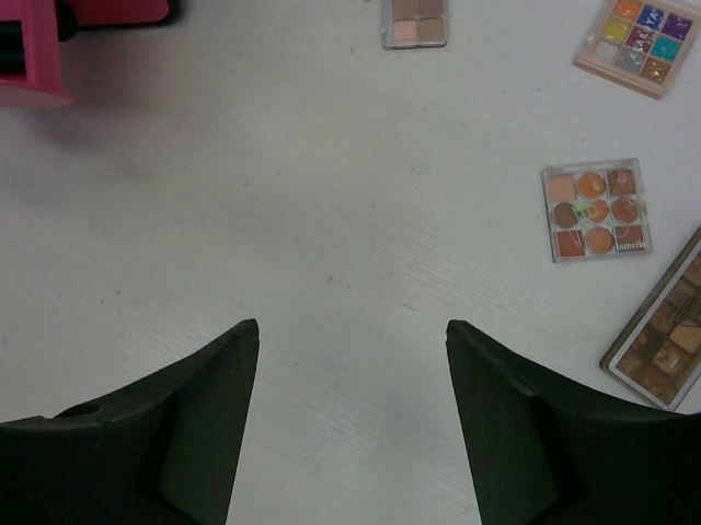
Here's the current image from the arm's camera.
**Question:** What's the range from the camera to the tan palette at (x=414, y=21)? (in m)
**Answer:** approx. 0.343 metres

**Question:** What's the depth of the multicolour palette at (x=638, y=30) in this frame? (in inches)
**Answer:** approx. 12.8 inches

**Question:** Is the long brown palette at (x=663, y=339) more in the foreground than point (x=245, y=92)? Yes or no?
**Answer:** yes

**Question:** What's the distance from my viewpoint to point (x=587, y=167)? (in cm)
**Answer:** approx. 31.3 centimetres

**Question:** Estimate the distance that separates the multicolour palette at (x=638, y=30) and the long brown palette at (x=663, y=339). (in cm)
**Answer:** approx. 23.4 centimetres

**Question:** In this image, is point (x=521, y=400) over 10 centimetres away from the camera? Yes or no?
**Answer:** no

